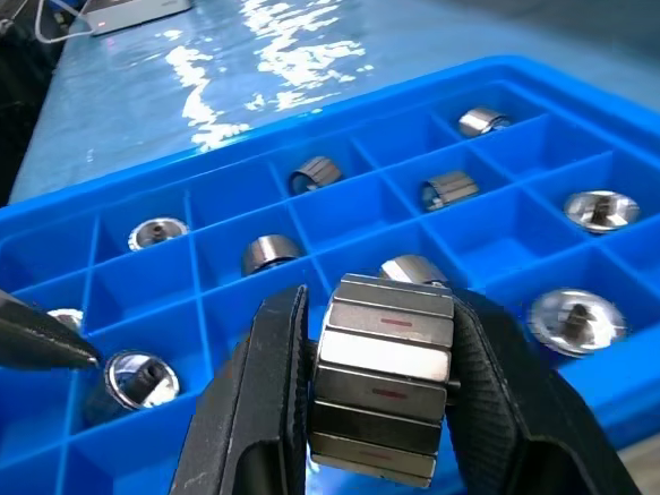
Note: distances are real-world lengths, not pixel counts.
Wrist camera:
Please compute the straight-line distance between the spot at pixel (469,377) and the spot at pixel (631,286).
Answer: about 0.109 m
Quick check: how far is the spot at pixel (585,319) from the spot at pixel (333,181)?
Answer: about 0.136 m
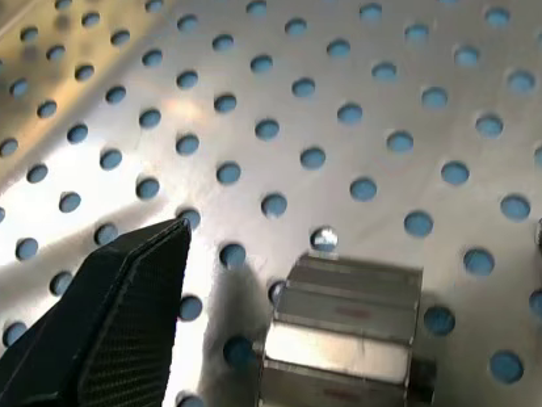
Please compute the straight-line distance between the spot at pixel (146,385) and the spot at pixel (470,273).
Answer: about 0.067 m
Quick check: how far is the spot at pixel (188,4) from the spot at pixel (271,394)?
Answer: about 0.113 m
